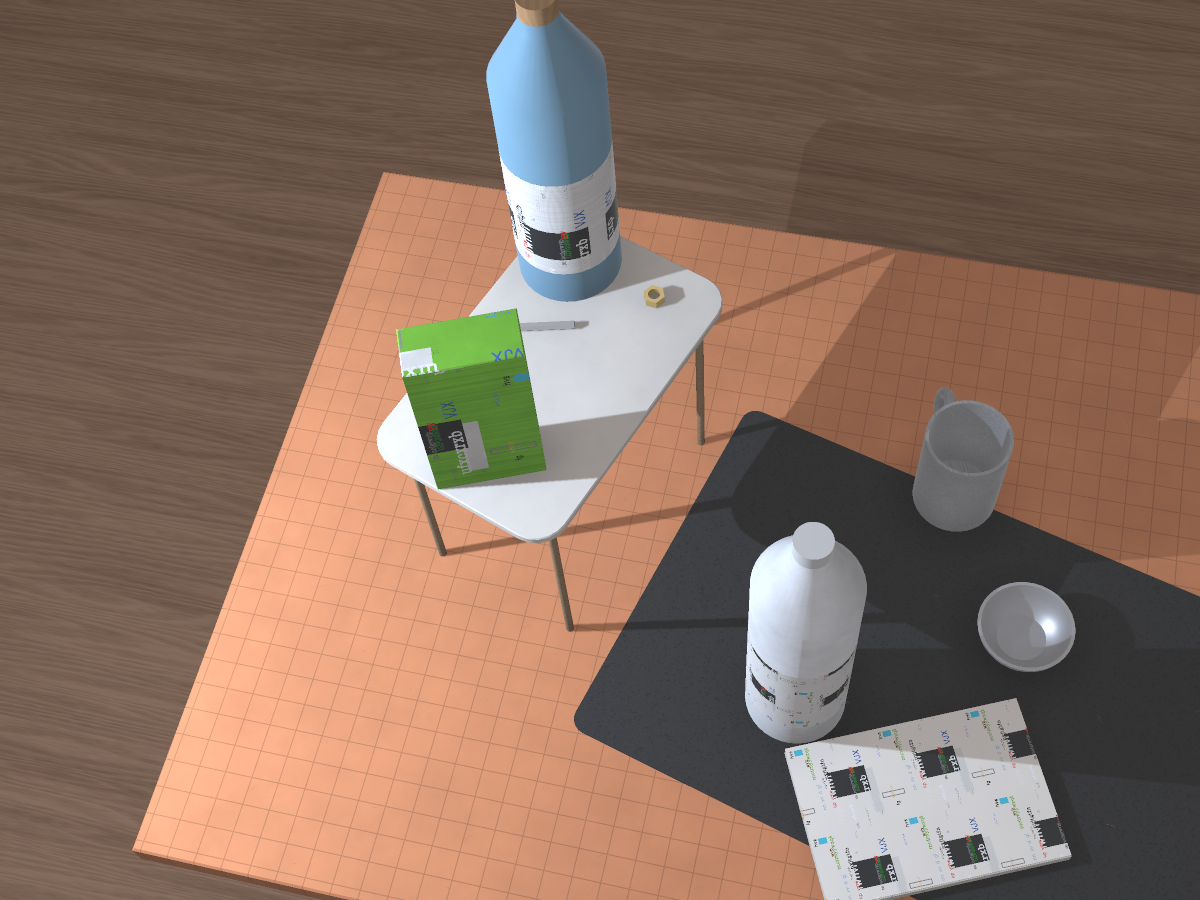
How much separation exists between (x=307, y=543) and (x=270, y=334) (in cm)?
117.2

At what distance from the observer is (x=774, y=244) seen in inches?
66.17

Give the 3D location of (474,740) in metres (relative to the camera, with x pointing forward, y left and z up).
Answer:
(1.442, 0.110, -0.255)

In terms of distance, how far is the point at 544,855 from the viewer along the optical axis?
138.9cm

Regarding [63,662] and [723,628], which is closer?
[723,628]

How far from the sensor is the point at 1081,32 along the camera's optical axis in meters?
2.86

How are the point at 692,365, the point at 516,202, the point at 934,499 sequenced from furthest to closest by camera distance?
1. the point at 692,365
2. the point at 934,499
3. the point at 516,202

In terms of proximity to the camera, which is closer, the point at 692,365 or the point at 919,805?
the point at 919,805

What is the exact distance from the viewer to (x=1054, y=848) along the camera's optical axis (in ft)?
4.44

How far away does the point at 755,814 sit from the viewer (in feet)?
4.57

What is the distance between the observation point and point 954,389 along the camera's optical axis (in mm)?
1585

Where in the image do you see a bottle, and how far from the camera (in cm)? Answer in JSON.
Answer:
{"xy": [556, 153], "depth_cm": 121.3}

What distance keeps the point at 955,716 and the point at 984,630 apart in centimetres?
8.3

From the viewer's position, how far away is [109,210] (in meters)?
2.80

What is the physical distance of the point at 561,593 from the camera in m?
1.41

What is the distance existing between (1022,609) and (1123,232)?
1.37 meters

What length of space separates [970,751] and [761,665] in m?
0.22

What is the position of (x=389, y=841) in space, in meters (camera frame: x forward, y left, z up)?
(1.403, 0.180, -0.334)
